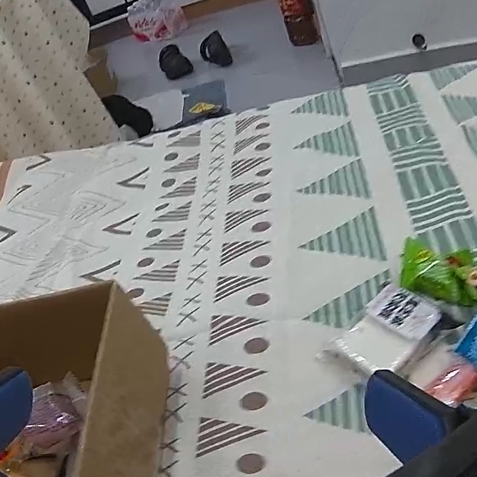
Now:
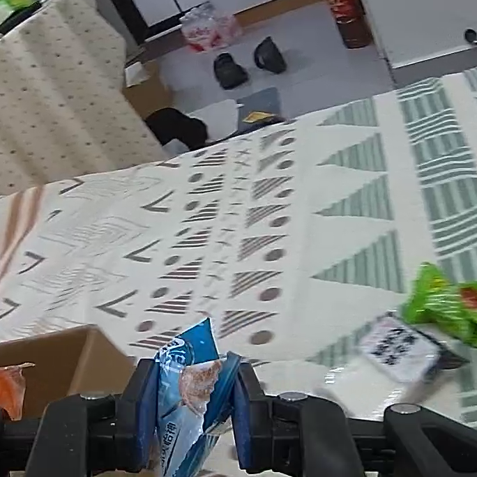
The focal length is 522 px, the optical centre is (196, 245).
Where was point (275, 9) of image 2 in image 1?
[223, 4]
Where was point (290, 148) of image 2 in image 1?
[265, 132]
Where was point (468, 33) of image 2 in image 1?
[417, 38]
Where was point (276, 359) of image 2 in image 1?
[274, 318]
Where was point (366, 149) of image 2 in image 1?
[339, 136]
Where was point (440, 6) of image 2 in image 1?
[391, 10]
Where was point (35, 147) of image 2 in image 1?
out of view
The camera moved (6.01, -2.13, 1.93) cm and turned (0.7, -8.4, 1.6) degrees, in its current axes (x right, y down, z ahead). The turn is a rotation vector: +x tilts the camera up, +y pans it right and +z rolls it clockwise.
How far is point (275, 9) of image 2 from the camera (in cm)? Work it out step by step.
In image 1: (223, 4)
Lens distortion: too large to triangulate
Depth ≈ 247.5 cm
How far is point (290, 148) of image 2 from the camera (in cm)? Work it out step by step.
In image 1: (265, 132)
Lens distortion: small
With the camera's turn undone = (265, 132) rotated by (-0.7, 8.4, -1.6) degrees = (341, 132)
Shift in x = 341 - 290 = 51 px
Pixels from centre = 341 - 196 = 145 px
Depth = (focal length * move right - pixels from centre * move ahead) / shift = (522 * 6.01 - 145 * 1.93) / 51 = (3137.22 - 279.85) / 51 = 2857.37 / 51 = 56.0 cm
